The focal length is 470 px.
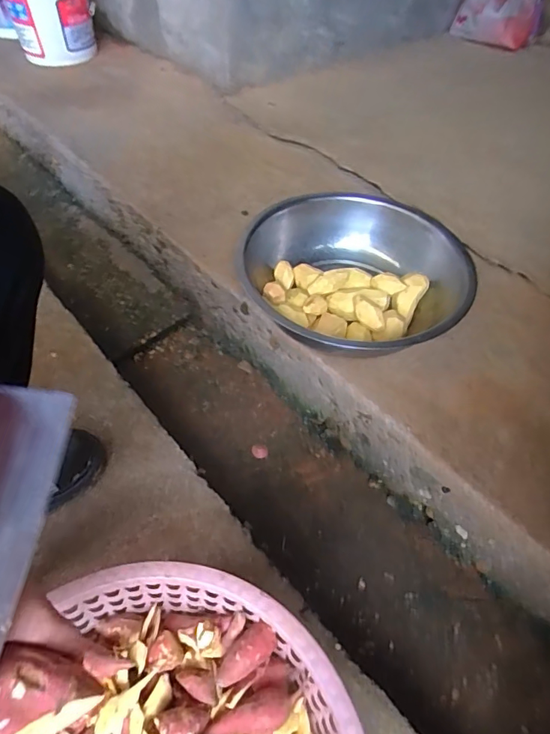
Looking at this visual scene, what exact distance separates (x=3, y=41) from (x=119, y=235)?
0.914 m

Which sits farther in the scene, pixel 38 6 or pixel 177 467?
pixel 38 6

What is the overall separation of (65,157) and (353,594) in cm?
112.3

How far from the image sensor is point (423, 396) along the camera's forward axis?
2.411ft

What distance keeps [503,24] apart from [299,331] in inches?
93.31

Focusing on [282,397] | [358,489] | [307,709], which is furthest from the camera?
[282,397]

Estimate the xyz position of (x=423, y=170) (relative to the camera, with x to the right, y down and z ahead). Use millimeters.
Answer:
(359, -476, 1130)

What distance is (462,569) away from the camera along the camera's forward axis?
70.2cm

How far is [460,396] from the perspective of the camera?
2.412ft

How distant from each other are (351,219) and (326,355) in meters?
0.303

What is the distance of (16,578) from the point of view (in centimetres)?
21.2

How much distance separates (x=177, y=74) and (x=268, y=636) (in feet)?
5.050

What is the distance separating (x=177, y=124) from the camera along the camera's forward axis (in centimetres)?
122.5

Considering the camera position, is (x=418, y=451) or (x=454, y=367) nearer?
(x=418, y=451)

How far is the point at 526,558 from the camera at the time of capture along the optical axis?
61.1 centimetres

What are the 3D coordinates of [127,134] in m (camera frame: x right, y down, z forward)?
(-0.379, -0.598, 1.197)

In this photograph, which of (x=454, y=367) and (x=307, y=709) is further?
(x=454, y=367)

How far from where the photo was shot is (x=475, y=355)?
796 millimetres

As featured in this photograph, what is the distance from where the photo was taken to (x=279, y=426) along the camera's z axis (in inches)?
32.97

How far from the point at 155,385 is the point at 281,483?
30.6 cm

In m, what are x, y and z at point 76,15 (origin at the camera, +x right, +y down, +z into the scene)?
(-0.553, -0.978, 1.298)

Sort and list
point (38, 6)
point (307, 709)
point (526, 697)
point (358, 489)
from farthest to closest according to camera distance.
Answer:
1. point (38, 6)
2. point (358, 489)
3. point (526, 697)
4. point (307, 709)

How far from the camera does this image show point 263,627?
1.438 ft
